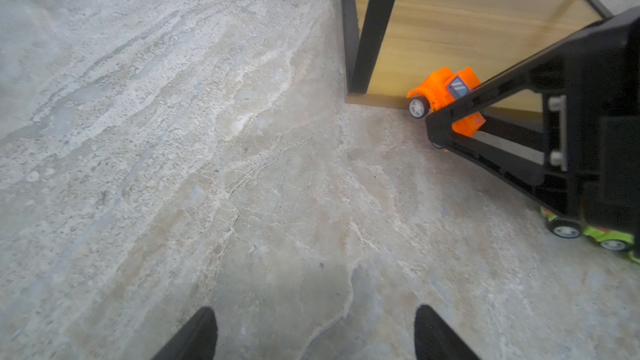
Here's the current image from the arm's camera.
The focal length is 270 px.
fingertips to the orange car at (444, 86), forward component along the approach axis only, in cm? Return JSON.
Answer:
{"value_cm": 10.1}
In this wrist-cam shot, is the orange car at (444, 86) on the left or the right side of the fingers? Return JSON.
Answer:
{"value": "right"}
